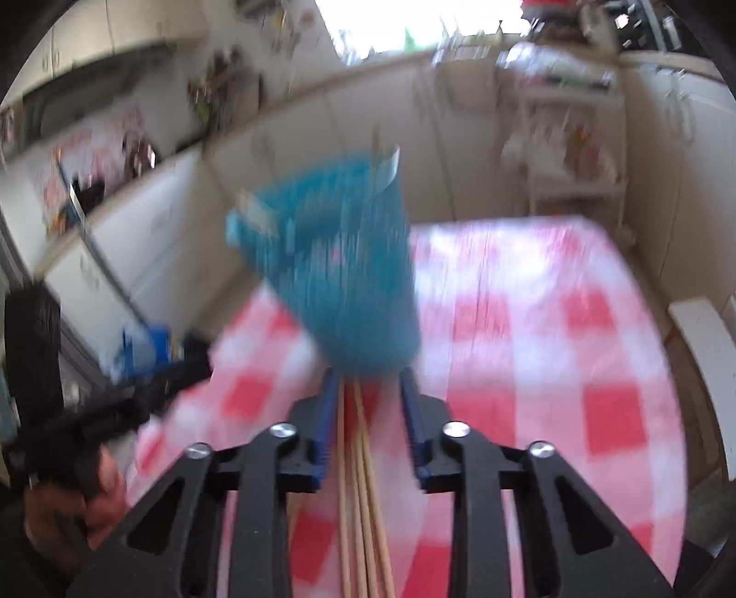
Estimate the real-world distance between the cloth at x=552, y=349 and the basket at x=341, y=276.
183 millimeters

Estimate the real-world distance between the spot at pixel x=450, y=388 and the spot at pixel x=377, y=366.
63 millimeters

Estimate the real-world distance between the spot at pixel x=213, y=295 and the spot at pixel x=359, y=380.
1316 millimeters

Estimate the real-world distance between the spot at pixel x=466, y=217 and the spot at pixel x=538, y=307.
920 millimeters

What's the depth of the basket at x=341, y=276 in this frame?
170 millimeters

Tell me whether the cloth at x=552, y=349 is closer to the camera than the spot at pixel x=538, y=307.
yes

